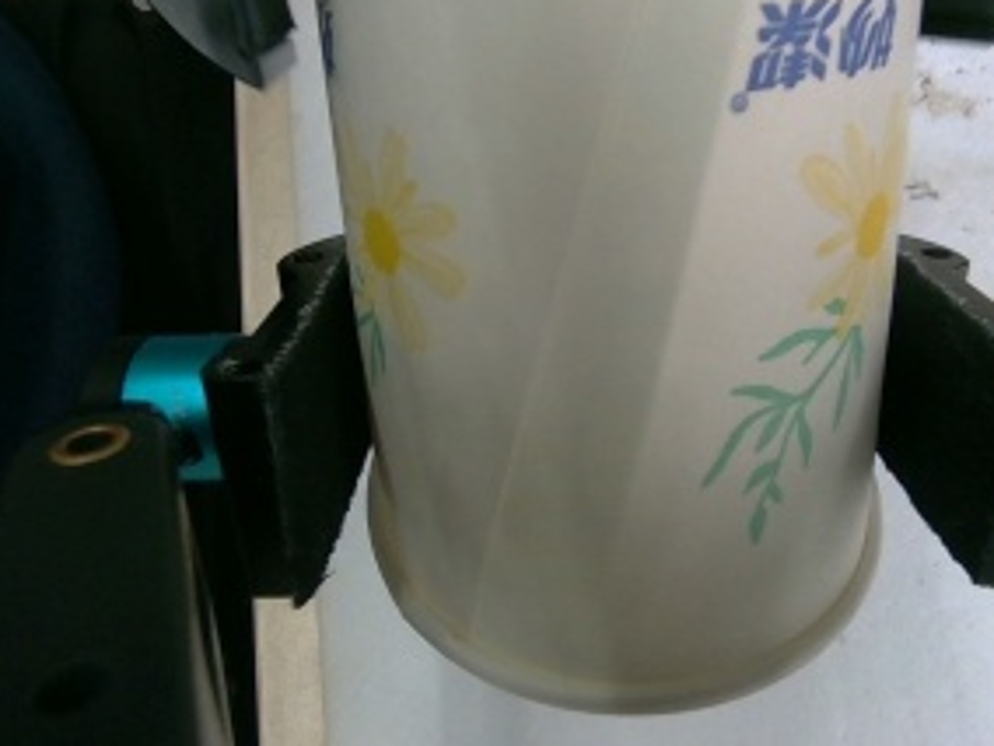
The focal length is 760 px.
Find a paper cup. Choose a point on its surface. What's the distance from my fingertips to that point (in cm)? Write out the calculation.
Where the fingertips would meet: pixel (611, 383), depth ≈ 11.2 cm
Paper cup: pixel (617, 89), depth ≈ 6.5 cm
Forward = object depth − fingertip depth = 6.5 − 11.2 = -4.7 cm
Right of the fingertips ≈ -0.3 cm
Down from the fingertips ≈ -2.8 cm
Straight-line distance = √(forward² + right² + down²) = √((-4.7)² + (-0.3)² + (-2.8)²) = 5.5 cm
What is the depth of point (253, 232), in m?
0.19
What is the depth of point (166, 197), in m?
0.31
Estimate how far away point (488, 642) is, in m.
0.09
